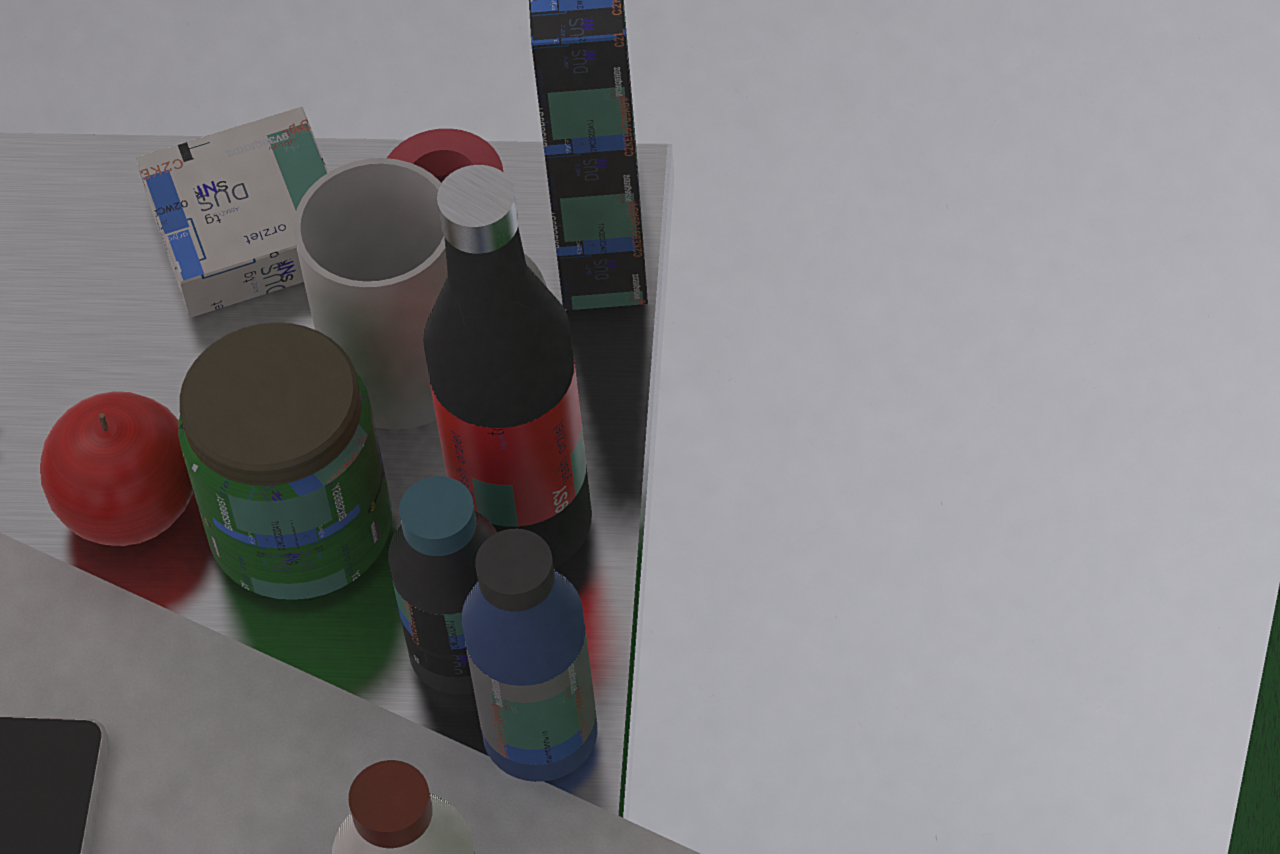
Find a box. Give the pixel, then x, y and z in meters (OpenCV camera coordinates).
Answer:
(233, 207), at (-0.186, -0.101, 1.605)

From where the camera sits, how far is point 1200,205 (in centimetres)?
269.7

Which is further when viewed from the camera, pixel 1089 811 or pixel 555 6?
pixel 1089 811

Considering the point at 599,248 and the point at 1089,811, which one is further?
the point at 1089,811

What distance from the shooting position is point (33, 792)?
146.2cm

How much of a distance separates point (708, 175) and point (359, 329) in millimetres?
1257

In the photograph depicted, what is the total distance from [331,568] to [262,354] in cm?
10.1

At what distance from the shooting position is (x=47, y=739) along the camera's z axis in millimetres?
1476

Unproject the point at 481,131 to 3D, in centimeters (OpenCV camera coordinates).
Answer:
(-12.6, -23.4, 277.4)

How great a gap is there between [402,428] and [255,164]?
0.15 m

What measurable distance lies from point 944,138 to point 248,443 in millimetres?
1387

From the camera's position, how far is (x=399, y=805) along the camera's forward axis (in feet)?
4.23

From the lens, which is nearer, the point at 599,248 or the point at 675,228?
the point at 599,248

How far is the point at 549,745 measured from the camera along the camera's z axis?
1.44 m

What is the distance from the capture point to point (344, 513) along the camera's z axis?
1474 mm

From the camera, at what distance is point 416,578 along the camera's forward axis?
1421mm

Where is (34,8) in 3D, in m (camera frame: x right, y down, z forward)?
(-0.496, -0.343, 2.870)

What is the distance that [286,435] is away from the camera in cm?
144.0
